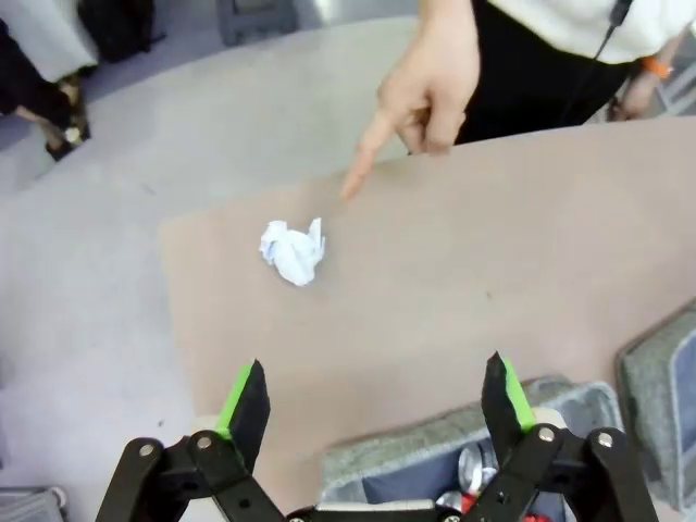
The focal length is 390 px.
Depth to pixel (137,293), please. approximately 124.4 centimeters
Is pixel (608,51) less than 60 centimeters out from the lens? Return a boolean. true
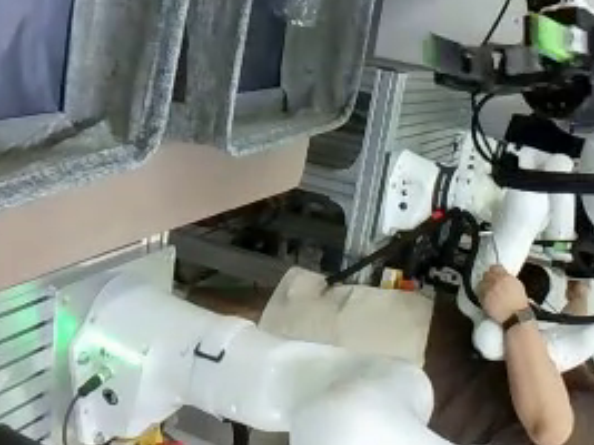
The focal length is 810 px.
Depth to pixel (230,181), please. approximately 86.4 centimeters
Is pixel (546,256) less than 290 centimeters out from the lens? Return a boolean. true
